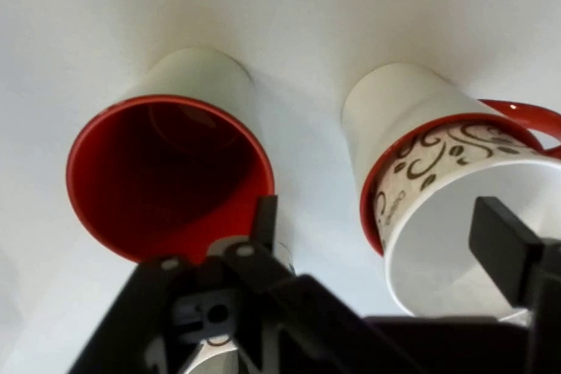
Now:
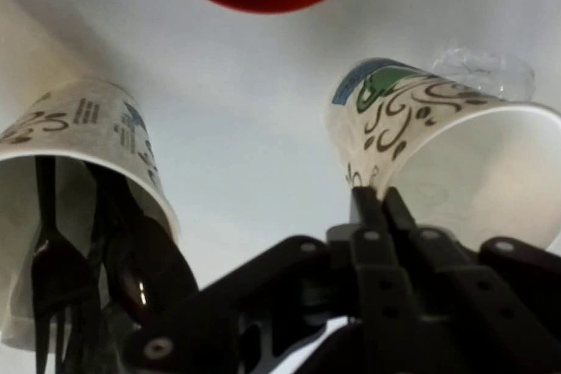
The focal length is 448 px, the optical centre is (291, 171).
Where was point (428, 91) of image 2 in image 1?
moved
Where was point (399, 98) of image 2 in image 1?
moved
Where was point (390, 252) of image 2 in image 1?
on the gripper
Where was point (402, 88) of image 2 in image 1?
moved
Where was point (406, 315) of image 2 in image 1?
on the gripper
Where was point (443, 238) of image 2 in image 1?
on the gripper
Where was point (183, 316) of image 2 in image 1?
on the gripper
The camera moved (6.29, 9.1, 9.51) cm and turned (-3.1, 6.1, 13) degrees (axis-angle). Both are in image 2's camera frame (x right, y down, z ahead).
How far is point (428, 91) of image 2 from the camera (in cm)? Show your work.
In image 1: it moved, so can't triangulate
Depth ≈ 18.2 cm
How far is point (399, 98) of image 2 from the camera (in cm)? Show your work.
In image 1: it moved, so can't triangulate
Depth ≈ 18.6 cm
